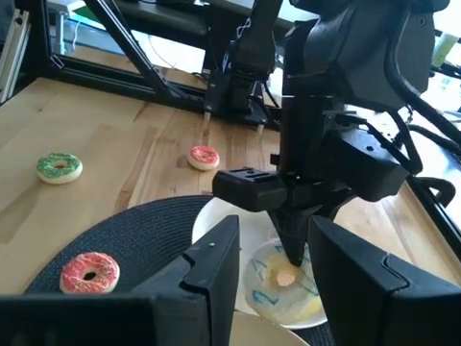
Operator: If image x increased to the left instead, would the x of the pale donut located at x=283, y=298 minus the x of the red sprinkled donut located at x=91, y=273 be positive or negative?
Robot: negative
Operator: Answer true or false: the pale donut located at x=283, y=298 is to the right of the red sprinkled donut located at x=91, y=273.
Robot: true
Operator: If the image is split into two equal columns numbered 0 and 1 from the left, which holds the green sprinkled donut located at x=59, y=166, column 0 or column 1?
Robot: column 0
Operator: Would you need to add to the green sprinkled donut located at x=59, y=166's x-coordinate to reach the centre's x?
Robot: yes
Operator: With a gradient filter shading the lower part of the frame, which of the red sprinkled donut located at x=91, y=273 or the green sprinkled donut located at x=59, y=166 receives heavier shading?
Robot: the red sprinkled donut
